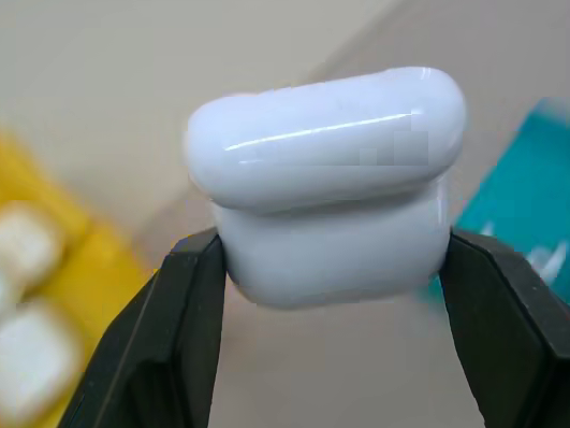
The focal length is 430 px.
**Question:** Compute the depth of the case at (330, 201) in camera coordinates. Roughly is fine.
**Answer:** 8 cm

**Question:** Compute the depth of the spot at (242, 199) in camera coordinates. Roughly is fine.
**Answer:** 8 cm

**Question:** Compute the depth of the spot at (517, 147) in camera coordinates. Roughly is fine.
**Answer:** 28 cm

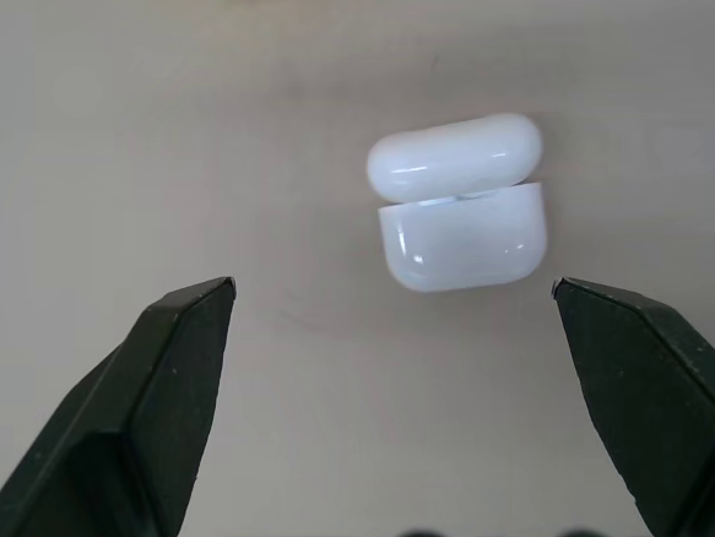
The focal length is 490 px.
**Question:** Compute the depth of the white case at (458, 202) in camera coordinates. Roughly is fine.
**Answer:** 15 cm

**Question:** Compute the depth of the spot at (705, 407) in camera coordinates. Roughly is fine.
**Answer:** 6 cm

**Question:** Compute the depth of the spot at (214, 286) in camera coordinates. Roughly is fine.
**Answer:** 9 cm

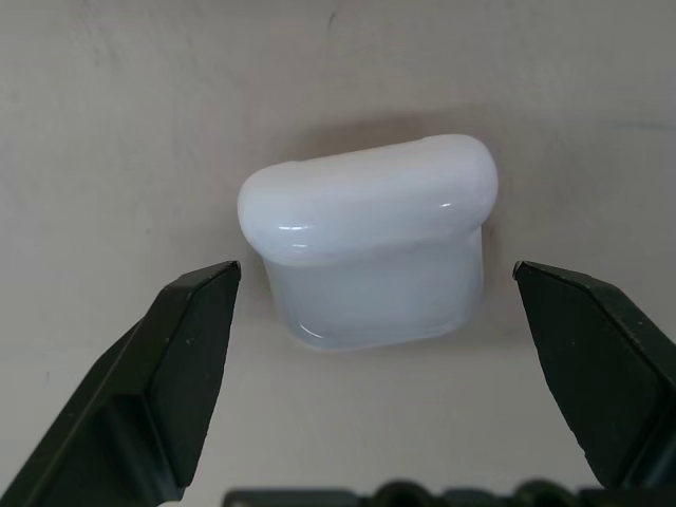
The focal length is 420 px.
**Question:** Compute the depth of the white case at (373, 246) in camera coordinates. Roughly is fine.
**Answer:** 8 cm

**Question:** Compute the depth of the spot at (593, 463) in camera coordinates. Roughly is fine.
**Answer:** 7 cm

**Question:** Compute the depth of the spot at (397, 139) in camera coordinates. Roughly is fine.
**Answer:** 9 cm

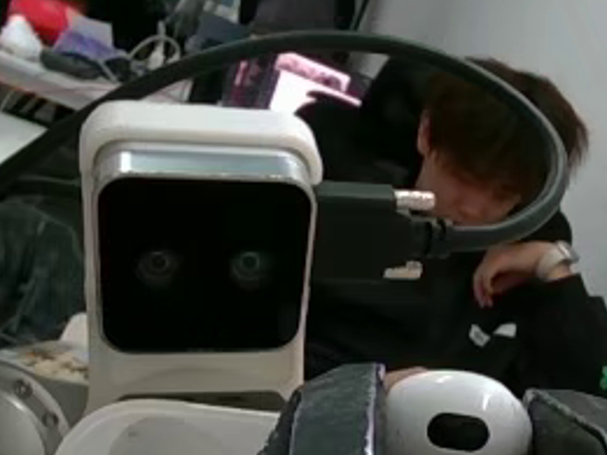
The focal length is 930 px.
**Question:** Compute the depth of the spot at (187, 402) in camera coordinates. Roughly is fine.
**Answer:** 19 cm

**Question:** Compute the depth of the spot at (59, 393) in camera coordinates. Roughly is fine.
**Answer:** 26 cm

**Question:** Compute the depth of the spot at (292, 145) in camera coordinates. Roughly is fine.
**Answer:** 18 cm

